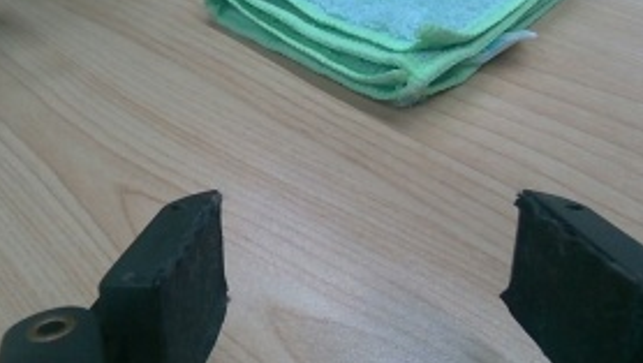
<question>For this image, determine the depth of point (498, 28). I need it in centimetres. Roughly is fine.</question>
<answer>18 cm</answer>
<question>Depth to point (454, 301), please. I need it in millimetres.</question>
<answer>130 mm</answer>
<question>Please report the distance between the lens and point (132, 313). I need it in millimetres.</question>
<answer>64 mm</answer>
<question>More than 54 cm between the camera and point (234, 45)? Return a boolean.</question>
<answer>false</answer>
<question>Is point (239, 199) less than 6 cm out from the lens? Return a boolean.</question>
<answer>false</answer>
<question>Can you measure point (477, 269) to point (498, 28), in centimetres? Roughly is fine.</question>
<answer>9 cm</answer>
